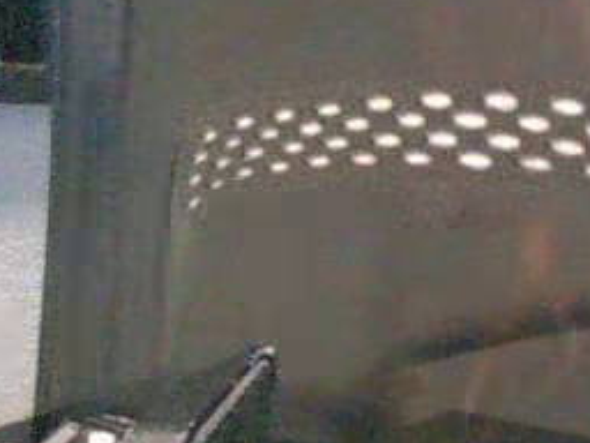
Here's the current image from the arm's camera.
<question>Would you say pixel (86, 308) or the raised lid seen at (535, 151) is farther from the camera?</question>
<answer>Pixel (86, 308) sits farther back.</answer>
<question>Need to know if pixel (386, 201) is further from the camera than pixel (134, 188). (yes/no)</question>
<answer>No</answer>
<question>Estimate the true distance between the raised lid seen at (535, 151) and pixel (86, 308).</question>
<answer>The distance is about 23.9 cm.</answer>
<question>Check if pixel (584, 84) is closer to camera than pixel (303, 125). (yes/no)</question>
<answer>Yes</answer>
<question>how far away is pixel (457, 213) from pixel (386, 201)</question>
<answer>Around 3.1 cm, point to point.</answer>
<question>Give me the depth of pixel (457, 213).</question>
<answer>I'd say 32.9 cm.</answer>
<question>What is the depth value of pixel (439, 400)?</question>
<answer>34.7 cm or so.</answer>
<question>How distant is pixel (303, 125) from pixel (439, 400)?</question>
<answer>~11.9 cm</answer>
